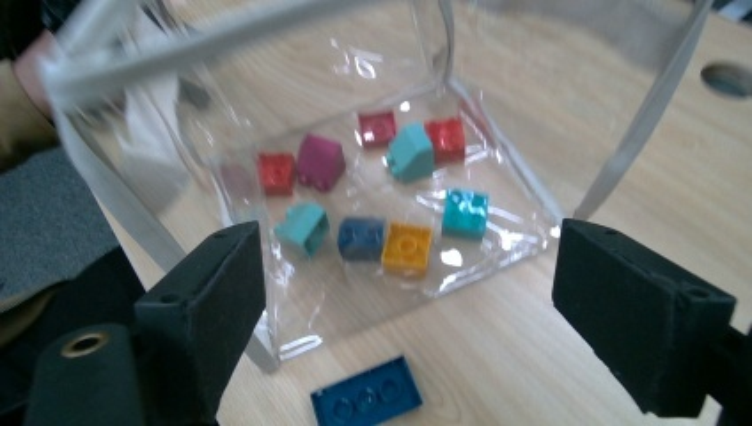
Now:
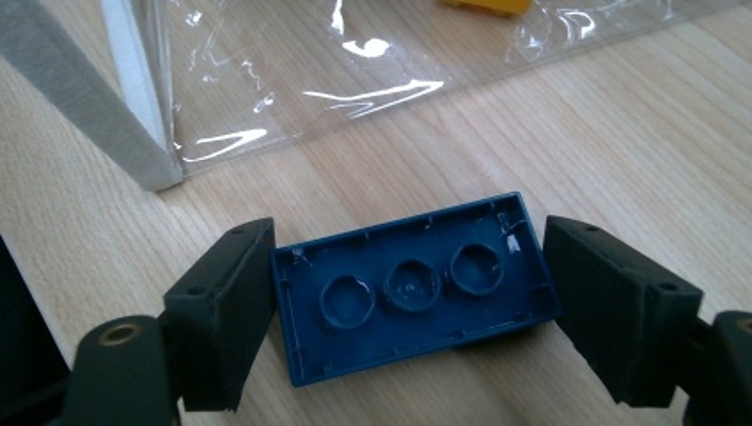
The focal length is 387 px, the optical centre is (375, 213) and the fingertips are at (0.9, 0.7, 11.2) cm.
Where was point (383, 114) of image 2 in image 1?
[364, 329]
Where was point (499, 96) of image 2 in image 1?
[414, 316]
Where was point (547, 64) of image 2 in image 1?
[437, 299]
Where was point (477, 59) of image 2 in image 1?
[404, 296]
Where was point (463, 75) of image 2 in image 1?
[398, 305]
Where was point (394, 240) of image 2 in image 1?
[358, 381]
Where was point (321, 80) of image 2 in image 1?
[336, 313]
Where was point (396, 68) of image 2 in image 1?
[368, 304]
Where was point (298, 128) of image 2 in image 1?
[327, 337]
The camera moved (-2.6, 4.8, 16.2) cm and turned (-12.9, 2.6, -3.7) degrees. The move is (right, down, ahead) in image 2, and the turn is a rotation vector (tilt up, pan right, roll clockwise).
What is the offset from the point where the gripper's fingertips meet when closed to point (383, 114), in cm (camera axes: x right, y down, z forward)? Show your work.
Same point in image 1: (364, 329)
Lens distortion: small
Corrected for the turn = (364, 329) rotated by (12.9, -2.6, 3.7) degrees = (343, 237)
Disparity in y = 237 − 114 = 123 px
Pixels from centre = 237 − 213 = 24 px
Depth = (focal length × move down − pixels from centre × move ahead) / disparity = (387 × 4.8 − 24 × 16.2) / 123 = (1857.6 − 388.8) / 123 = 1468.8 / 123 = 11.9 cm
Right of the camera = (x − centre x) × depth / focal length = (383 − 375) × 11.9 / 387 = 0.2 cm
Down from the camera = (y − centre y) × depth / focal length = (114 − 213) × 11.9 / 387 = -3.0 cm
Offset = (right, down, depth) − fingertips = (0.2, -3.0, 11.9) − (0.9, 0.7, 11.2) = (-0.7, -3.7, 0.7) cm
Would closing now pinch that exact spot? no
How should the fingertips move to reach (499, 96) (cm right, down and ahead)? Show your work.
Same point in image 1: (414, 316)
Lens distortion: small
Corrected for the turn = (414, 316) rotated by (12.9, -2.6, 3.7) degrees = (392, 228)
Disparity in y = 228 − 96 = 132 px
Pixels from centre = 228 − 213 = 15 px
Depth = (focal length × move down − pixels from centre × move ahead) / disparity = (387 × 4.8 − 15 × 16.2) / 132 = (1857.6 − 243) / 132 = 1614.6 / 132 = 12.2 cm
Right of the camera = (x − centre x) × depth / focal length = (499 − 375) × 12.2 / 387 = 3.9 cm
Down from the camera = (y − centre y) × depth / focal length = (96 − 213) × 12.2 / 387 = -3.7 cm
Offset = (right, down, depth) − fingertips = (3.9, -3.7, 12.2) − (0.9, 0.7, 11.2) = (3.0, -4.4, 1.0) cm
Would closing now pinch that exact spot? no
